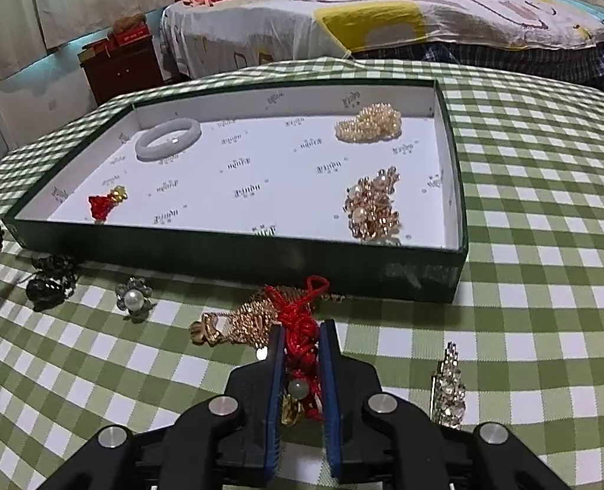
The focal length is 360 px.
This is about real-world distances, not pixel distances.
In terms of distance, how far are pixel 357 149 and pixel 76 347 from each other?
23.1cm

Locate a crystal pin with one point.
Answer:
(450, 388)

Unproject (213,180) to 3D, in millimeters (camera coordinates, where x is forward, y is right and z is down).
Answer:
(259, -65, -47)

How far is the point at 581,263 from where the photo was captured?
154mm

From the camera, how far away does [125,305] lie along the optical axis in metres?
0.169

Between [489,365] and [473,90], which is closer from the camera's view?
[489,365]

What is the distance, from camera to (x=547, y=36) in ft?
2.278

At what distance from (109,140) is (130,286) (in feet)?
0.778

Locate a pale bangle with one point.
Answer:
[169, 138]

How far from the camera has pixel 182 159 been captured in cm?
29.6

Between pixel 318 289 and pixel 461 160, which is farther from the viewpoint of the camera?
pixel 461 160

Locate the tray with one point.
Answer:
(453,173)

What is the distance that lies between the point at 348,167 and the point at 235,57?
0.810m

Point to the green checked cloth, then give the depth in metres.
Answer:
(577, 256), 0.158 metres

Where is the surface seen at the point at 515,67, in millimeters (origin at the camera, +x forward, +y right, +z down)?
(698, 528, -440)

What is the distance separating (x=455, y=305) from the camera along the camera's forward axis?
0.501 feet

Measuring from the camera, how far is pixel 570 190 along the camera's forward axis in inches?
7.84

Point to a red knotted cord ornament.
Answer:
(303, 332)

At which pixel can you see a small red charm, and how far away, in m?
(104, 204), 0.248 m

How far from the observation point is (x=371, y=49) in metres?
0.546

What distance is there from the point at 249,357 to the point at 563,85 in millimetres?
578

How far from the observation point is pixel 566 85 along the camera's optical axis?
1.337ft
